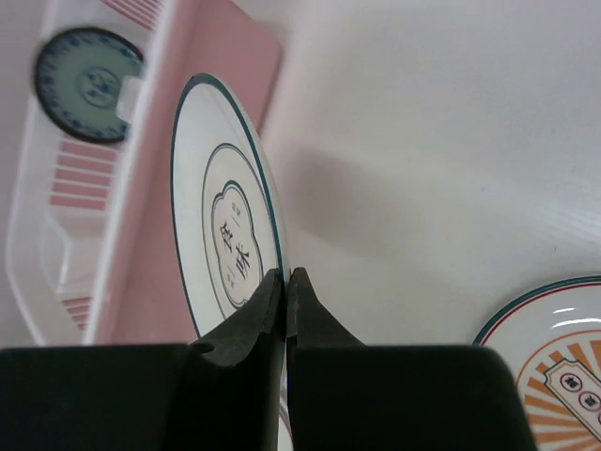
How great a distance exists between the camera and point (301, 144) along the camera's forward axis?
1.245 ft

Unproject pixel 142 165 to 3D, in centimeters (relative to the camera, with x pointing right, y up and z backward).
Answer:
(-13.0, 5.1, -30.0)

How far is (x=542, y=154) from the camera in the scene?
0.25 meters

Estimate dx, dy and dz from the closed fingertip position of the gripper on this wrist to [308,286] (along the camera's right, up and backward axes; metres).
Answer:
(0.007, 0.000, 0.028)

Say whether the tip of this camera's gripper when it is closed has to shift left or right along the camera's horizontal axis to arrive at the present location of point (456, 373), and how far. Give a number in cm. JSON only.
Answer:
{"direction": "right", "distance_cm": 1.8}

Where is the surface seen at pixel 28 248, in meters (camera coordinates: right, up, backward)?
(-0.389, -0.029, -0.522)

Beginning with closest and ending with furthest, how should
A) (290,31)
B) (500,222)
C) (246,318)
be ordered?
(246,318), (500,222), (290,31)

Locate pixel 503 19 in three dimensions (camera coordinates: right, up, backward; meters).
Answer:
(0.147, 0.152, -0.268)

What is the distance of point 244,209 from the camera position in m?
0.19

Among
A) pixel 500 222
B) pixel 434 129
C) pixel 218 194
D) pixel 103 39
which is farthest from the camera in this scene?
pixel 103 39

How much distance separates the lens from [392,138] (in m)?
0.31

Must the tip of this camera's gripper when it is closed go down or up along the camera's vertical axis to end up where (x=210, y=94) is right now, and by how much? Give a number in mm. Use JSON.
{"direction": "up", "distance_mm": 84}

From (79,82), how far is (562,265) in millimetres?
572

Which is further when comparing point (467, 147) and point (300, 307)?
point (467, 147)

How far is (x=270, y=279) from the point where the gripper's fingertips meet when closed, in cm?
2.2

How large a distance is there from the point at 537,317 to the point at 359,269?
13.8 centimetres

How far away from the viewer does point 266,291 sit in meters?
0.11

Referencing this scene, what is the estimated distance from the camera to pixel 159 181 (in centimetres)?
32.5

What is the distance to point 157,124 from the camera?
0.30 metres

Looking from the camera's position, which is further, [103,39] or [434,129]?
[103,39]

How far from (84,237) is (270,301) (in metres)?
0.48

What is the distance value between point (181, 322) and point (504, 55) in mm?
397

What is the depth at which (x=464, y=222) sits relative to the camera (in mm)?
273

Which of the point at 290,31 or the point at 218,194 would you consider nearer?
the point at 218,194

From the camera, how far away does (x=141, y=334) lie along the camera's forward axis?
1.233 ft

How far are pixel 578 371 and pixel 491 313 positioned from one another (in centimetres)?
5.8

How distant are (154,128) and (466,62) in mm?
249
